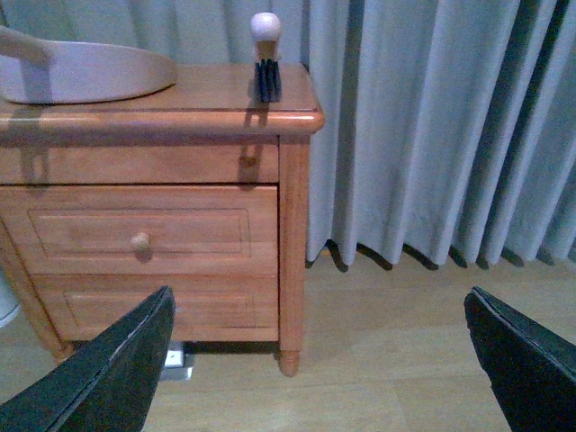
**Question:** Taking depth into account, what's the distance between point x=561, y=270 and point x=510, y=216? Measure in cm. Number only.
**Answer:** 26.3

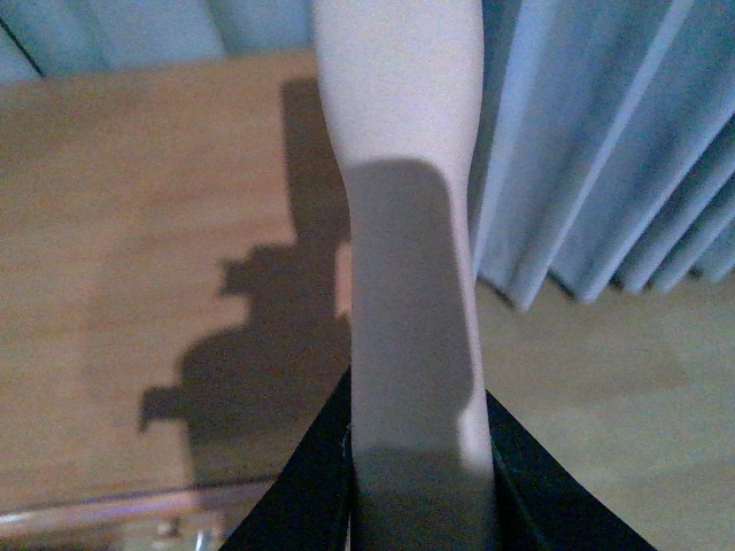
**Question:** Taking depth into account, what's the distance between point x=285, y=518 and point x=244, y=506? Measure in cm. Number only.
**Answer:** 21.8

